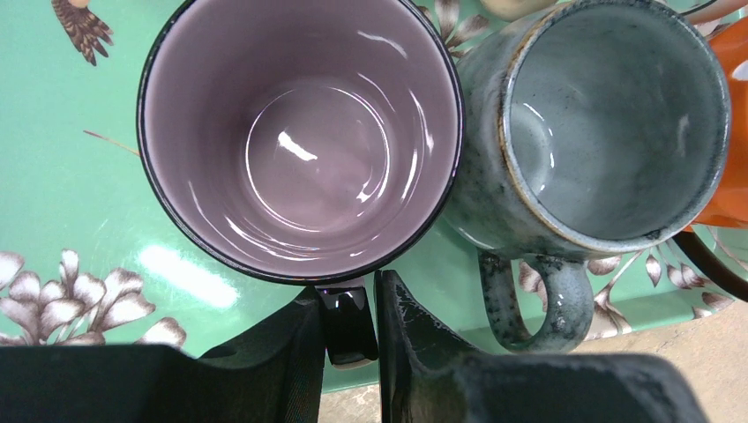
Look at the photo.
<question>If you subtract the horizontal image position of the grey-blue mug at column 618, row 122 from that of the purple mug at column 300, row 132, measured from the left edge, is the result positive?</question>
<answer>no</answer>
<question>Pushing it away from the image centre, which direction does the green tray at column 53, row 115 go: left or right?</question>
<answer>left</answer>
<question>Suppose a robot labels objects in order along a horizontal pass, and the purple mug at column 300, row 132 gets an earlier label than the grey-blue mug at column 618, row 122. Did it start at the left or right?</question>
<answer>left</answer>
